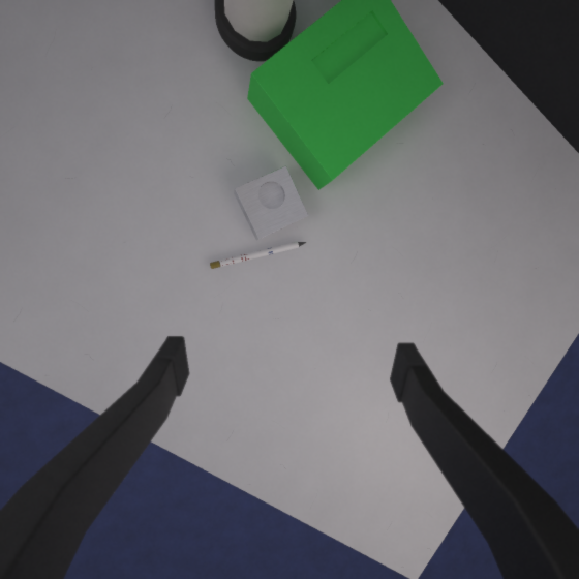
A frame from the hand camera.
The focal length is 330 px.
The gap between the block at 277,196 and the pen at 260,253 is 0.5 in.
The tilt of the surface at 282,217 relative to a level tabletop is 0 degrees.
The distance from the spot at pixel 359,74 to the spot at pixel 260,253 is 8.8 in.
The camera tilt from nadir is 13 degrees.
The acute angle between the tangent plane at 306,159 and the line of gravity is 0 degrees.
